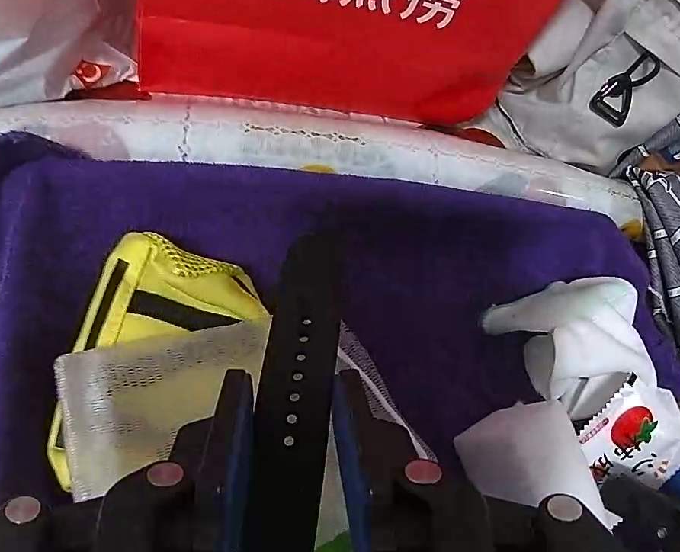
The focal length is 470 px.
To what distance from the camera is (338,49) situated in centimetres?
23.1

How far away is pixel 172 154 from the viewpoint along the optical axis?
18.5cm

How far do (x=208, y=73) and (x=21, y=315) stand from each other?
0.534ft

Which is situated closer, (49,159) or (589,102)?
(49,159)

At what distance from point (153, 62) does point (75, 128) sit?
74mm

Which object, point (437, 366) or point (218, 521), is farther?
point (437, 366)

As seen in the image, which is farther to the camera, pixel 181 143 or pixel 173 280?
pixel 181 143

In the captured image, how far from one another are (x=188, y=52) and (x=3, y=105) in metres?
0.101

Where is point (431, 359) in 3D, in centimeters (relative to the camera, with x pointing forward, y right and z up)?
(21.9, 4.4, -4.0)

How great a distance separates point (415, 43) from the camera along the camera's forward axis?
23.3cm

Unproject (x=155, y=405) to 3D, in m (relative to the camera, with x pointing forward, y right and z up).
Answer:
(0.133, -0.056, -0.040)

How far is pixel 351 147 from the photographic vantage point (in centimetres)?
21.7

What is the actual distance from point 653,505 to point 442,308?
145 millimetres

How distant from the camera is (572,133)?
309 mm

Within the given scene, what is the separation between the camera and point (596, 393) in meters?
0.195

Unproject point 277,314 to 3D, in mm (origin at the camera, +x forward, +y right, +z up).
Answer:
(130, -17, -11)

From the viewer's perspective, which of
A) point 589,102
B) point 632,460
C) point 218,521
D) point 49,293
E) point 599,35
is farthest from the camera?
point 589,102

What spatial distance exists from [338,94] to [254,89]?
0.159ft

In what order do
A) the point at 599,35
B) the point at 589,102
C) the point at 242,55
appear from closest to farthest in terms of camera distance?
the point at 242,55 → the point at 599,35 → the point at 589,102

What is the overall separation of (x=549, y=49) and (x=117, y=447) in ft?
1.089

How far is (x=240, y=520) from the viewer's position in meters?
0.077

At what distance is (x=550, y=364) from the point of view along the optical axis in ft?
0.677

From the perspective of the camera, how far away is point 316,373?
120mm
